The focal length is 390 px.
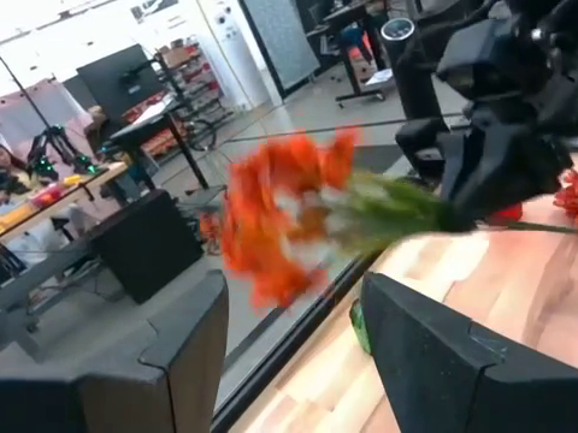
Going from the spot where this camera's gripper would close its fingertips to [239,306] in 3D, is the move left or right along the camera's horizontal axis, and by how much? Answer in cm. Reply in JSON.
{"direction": "left", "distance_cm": 28.4}

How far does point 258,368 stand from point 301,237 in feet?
1.086

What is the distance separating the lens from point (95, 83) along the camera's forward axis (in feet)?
9.332

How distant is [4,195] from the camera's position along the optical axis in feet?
8.606

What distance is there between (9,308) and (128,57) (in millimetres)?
2088

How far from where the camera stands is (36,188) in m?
2.678

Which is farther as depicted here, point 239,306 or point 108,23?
point 108,23

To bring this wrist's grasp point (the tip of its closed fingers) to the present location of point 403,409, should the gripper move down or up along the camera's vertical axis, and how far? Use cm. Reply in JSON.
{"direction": "down", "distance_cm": 2.1}

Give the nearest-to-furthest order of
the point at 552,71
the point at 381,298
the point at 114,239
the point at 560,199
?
the point at 381,298, the point at 552,71, the point at 560,199, the point at 114,239

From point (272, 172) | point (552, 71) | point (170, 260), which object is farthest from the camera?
point (170, 260)

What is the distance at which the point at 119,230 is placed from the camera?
249.6 cm

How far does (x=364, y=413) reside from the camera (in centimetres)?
40.8

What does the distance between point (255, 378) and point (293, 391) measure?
0.173 ft

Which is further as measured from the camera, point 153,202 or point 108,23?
point 108,23

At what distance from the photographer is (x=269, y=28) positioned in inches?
221.13

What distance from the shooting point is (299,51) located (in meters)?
5.904

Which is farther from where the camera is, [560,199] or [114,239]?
[114,239]

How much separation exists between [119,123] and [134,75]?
16.08 inches

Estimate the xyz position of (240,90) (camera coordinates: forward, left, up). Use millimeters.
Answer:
(5957, 758, 1927)

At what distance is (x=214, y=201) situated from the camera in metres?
3.549

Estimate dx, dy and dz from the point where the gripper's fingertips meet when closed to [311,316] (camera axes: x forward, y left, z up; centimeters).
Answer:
(43.3, -2.8, -11.9)

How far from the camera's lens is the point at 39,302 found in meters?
2.724

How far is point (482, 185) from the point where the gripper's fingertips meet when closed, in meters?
0.210

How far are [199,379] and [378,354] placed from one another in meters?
0.044

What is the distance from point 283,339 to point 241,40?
5993mm

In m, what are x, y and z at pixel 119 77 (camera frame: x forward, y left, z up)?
(3.001, 1.344, 1.103)

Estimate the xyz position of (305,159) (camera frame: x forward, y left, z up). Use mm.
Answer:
(233, -9, 34)
